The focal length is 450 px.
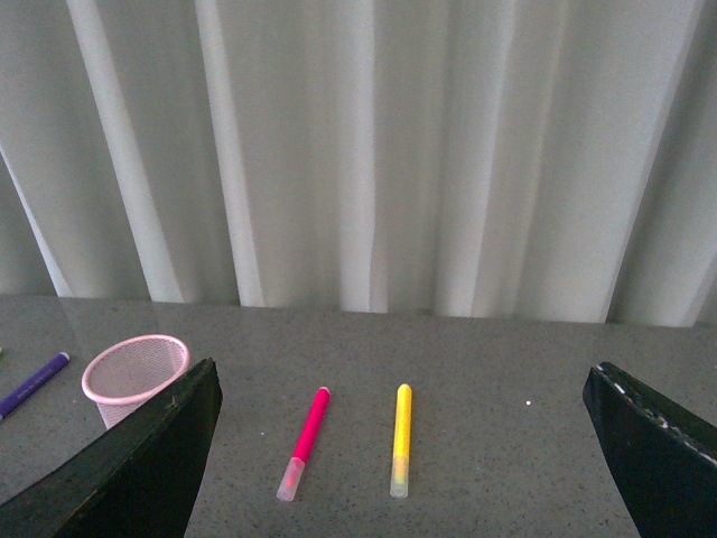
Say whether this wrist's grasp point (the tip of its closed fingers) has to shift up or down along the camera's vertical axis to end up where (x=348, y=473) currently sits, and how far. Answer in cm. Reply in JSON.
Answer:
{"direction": "down", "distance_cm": 16.2}

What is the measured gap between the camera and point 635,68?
0.47 m

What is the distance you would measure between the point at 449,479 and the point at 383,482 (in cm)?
6.1

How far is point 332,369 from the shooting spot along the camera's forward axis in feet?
1.78

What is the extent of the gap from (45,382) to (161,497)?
57.4 cm

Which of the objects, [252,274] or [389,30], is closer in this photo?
[389,30]

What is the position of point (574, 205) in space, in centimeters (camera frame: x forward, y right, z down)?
(57.1, 27.7, -8.9)

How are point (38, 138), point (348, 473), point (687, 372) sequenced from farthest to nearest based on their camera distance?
point (38, 138)
point (687, 372)
point (348, 473)

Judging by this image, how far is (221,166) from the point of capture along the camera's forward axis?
55.3cm

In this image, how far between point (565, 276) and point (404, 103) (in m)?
0.32

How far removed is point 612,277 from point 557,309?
0.09m

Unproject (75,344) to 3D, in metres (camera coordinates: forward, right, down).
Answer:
(0.596, -0.382, 0.094)

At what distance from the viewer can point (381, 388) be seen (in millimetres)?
513

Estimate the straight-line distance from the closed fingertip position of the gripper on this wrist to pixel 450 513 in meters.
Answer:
0.34

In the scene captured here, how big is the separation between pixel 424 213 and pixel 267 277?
9.52 inches

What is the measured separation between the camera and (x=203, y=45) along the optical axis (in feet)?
1.57

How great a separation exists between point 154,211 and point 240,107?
7.65 inches

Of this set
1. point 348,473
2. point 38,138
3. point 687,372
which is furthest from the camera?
point 38,138

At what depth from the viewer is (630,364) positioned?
1.782ft

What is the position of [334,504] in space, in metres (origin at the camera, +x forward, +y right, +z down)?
(0.385, -0.021, 0.200)

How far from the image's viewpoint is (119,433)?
0.244ft

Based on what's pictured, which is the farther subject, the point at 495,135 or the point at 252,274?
the point at 252,274

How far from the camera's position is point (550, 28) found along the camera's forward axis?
48.6 centimetres

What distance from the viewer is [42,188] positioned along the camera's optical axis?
61.6 cm

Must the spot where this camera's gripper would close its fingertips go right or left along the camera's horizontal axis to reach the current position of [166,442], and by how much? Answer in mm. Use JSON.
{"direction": "left", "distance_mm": 42}

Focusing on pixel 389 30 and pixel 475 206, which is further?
pixel 475 206

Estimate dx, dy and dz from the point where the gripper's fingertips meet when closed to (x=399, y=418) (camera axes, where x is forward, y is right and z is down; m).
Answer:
(0.357, 0.034, 0.125)
